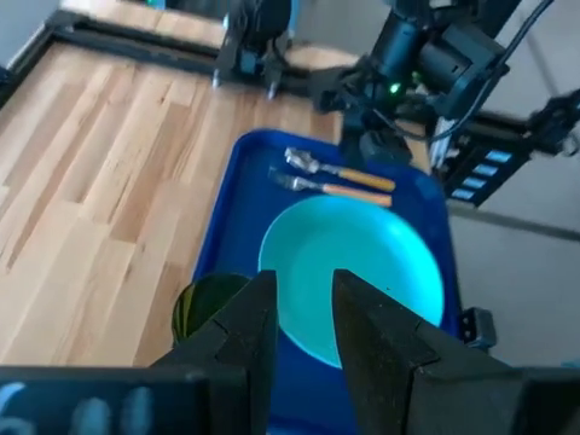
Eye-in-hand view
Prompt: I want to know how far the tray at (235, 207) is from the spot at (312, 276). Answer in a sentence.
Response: That's roughly 15.6 centimeters.

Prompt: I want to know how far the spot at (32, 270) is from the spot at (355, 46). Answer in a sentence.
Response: That's roughly 235.3 centimeters.

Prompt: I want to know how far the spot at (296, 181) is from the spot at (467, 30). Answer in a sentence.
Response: That's roughly 32.1 centimeters.

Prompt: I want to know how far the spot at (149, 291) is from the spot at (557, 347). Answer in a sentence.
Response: That's roughly 182.7 centimeters.

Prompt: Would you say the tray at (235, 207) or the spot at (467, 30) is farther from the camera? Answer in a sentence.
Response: The tray at (235, 207) sits farther back.

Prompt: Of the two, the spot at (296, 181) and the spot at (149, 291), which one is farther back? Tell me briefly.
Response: The spot at (296, 181).

